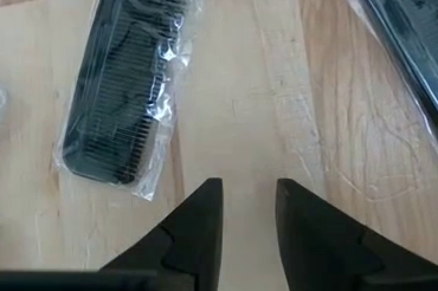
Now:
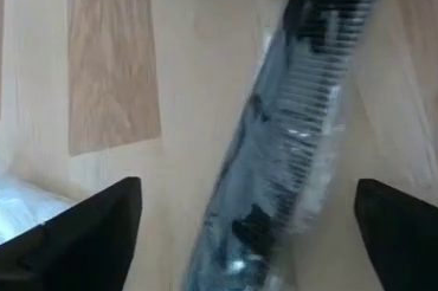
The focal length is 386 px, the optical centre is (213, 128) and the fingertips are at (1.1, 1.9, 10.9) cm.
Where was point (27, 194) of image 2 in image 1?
out of view
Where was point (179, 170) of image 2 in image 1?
[66, 32]
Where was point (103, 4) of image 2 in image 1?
out of view
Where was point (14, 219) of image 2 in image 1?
out of view
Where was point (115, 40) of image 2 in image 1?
out of view
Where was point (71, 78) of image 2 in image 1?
out of view
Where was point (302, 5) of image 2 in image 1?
out of view
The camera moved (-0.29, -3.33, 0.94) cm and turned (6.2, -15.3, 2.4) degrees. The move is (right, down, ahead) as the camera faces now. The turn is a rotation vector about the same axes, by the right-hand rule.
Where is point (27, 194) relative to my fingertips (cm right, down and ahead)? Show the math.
In image 1: out of view, so can't triangulate
Estimated depth ≈ 14.9 cm
Right of the camera = (x − centre x) × depth / focal length = (27 − 213) × 14.9 / 386 = -7.2 cm
Down from the camera = (y − centre y) × depth / focal length = (194 − 128) × 14.9 / 386 = 2.5 cm
Offset = (right, down, depth) − fingertips = (-7.2, 2.5, 14.9) − (1.1, 1.9, 10.9) = (-8.3, 0.6, 4.0) cm
Is that point where the fingertips would close? no
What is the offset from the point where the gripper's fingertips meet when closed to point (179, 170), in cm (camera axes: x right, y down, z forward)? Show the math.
In image 1: (66, 32)
Lens distortion: small
With the camera's turn undone = (66, 32) rotated by (-6.2, 15.3, -2.4) degrees = (175, 84)
Disparity in y = 84 − 170 = -86 px
Pixels from centre = 84 − 128 = -44 px
Depth = (focal length × move down − pixels from centre × move ahead) / disparity = (386 × (-3.33) − (-44) × 0.94) / (-86) = (-1285.38 − (-41.36)) / (-86) = -1244.02 / (-86) = 14.5 cm
Right of the camera = (x − centre x) × depth / focal length = (179 − 213) × 14.5 / 386 = -1.3 cm
Down from the camera = (y − centre y) × depth / focal length = (170 − 128) × 14.5 / 386 = 1.6 cm
Offset = (right, down, depth) − fingertips = (-1.3, 1.6, 14.5) − (1.1, 1.9, 10.9) = (-2.4, -0.3, 3.6) cm
Is that point where the fingertips would close? no
